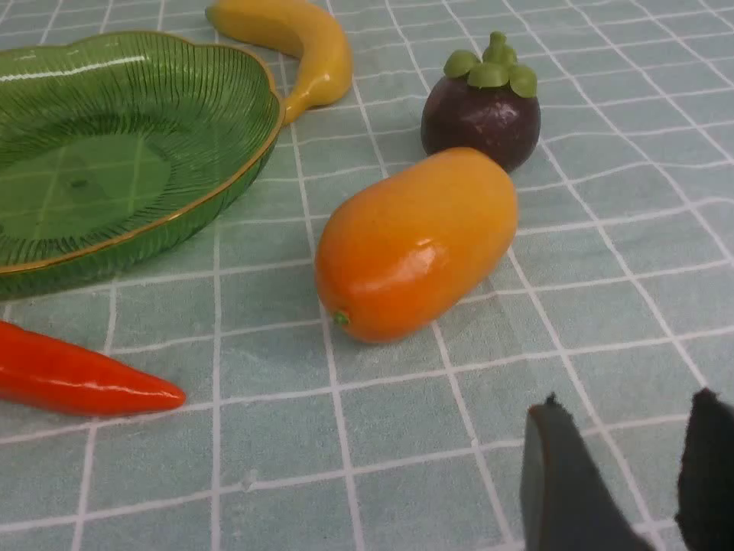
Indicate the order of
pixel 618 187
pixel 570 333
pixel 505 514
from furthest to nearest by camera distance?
pixel 618 187
pixel 570 333
pixel 505 514

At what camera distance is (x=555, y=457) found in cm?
10.2

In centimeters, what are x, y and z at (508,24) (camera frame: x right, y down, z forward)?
(11.4, -20.2, 56.4)

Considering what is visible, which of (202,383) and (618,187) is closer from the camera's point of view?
(202,383)

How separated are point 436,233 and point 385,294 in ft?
0.12

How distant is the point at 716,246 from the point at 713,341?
0.222 ft

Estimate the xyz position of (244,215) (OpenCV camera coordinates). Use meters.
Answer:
(-0.068, -0.033, 0.381)

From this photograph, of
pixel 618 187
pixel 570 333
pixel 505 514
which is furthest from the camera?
pixel 618 187

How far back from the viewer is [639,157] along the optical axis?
41.3cm

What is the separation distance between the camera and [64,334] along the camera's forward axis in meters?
0.32

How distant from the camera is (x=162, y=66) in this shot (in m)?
0.46

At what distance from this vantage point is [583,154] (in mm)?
417

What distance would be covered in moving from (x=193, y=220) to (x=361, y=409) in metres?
0.13

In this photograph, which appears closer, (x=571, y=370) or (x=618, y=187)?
(x=571, y=370)

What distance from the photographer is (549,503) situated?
9.2cm

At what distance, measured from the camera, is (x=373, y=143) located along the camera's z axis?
434 millimetres

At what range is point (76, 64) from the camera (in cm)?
46.6

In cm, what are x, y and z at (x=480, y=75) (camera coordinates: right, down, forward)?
(5.8, -10.2, 35.7)

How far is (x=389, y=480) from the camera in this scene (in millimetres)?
257

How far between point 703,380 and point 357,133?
25.0cm

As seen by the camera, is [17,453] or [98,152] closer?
[17,453]

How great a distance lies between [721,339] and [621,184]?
11.9cm

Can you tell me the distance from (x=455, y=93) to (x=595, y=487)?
0.30 metres
